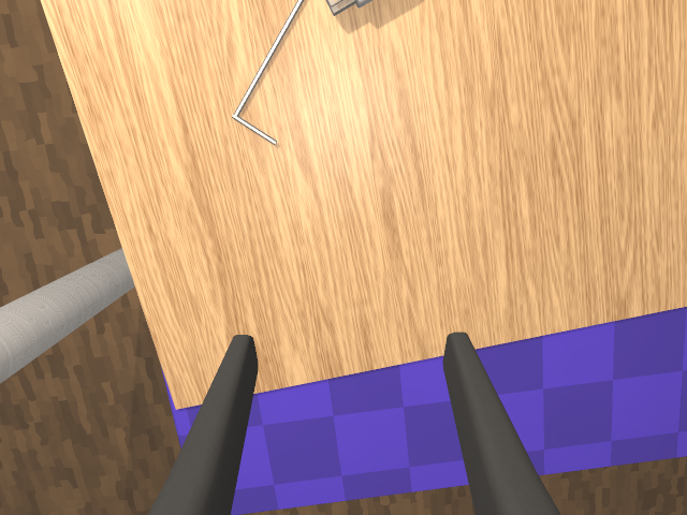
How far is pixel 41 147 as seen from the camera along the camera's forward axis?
1.176m

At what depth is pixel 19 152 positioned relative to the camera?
1177mm

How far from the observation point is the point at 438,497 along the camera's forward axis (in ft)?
4.863

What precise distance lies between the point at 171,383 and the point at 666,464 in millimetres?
1770

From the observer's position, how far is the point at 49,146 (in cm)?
117.6

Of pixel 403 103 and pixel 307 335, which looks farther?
pixel 307 335

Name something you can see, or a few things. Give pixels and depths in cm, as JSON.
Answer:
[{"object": "hex key", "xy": [260, 73], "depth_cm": 26.8}]

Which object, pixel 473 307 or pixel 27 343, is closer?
pixel 473 307

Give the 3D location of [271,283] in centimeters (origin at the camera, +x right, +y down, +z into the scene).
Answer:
(-4.9, 1.8, 30.2)

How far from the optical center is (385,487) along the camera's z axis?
346 millimetres

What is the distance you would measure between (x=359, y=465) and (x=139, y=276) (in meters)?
0.211

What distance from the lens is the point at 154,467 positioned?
55.73 inches

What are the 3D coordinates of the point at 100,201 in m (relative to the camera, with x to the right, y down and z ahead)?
(-0.658, -0.153, 1.215)

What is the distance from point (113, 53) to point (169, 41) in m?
0.034

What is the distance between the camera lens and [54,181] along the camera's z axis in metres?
1.198

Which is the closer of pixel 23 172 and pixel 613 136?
pixel 613 136

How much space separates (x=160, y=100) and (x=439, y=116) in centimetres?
17.1

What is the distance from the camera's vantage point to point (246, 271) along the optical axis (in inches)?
11.78
